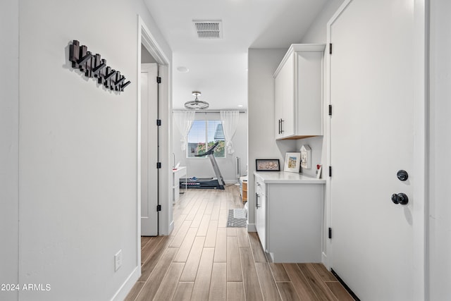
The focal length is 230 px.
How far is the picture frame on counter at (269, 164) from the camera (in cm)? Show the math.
Opposite edges: (255, 165), (280, 165)
True size ≈ 34.3 cm
Apparent size = 280 − 255 = 25 px
Distance = focal length × true size / apparent size = 230 × 34.3 / 25 = 315.6 cm
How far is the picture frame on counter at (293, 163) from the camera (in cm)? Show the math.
Opposite edges: (292, 152), (292, 172)
True size ≈ 27.4 cm
Apparent size = 172 − 152 = 20 px
Distance = focal length × true size / apparent size = 230 × 27.4 / 20 = 315.1 cm
